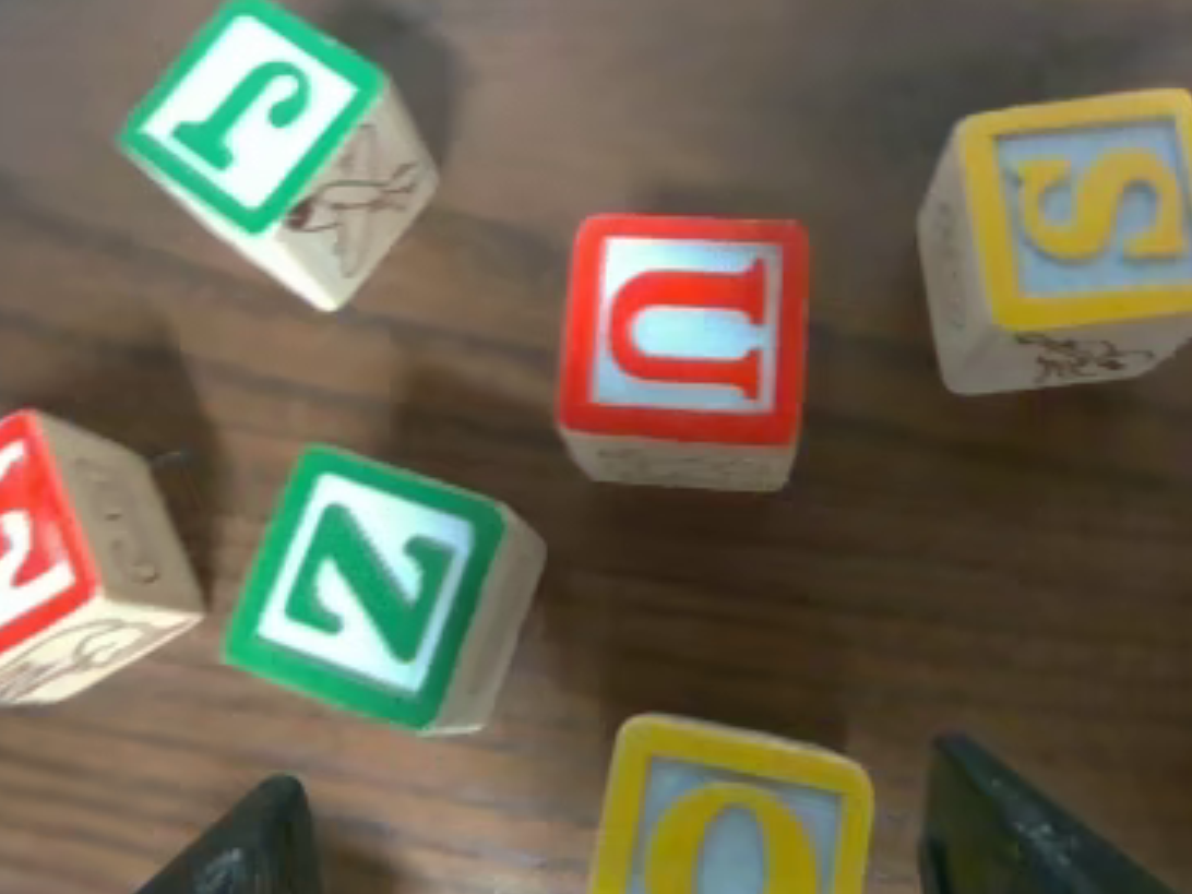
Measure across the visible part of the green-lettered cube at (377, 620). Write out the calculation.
Real size ≈ 3.0 cm
Edges: (346, 709), (426, 481)
Size in the image = sqrt((426 - 346)^2 + (709 - 481)^2) = 242 px
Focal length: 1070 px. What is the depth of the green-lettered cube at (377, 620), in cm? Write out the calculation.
Depth = focal length * real size / size in the image = 1070 * 3.0 / 242 = 13.3 cm
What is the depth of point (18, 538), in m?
0.139
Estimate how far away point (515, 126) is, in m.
0.179
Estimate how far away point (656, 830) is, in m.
0.122
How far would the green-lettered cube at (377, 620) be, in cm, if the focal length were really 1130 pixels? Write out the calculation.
Depth = focal length * real size / size in the image = 1130 * 3.0 / 242 = 14.0 cm
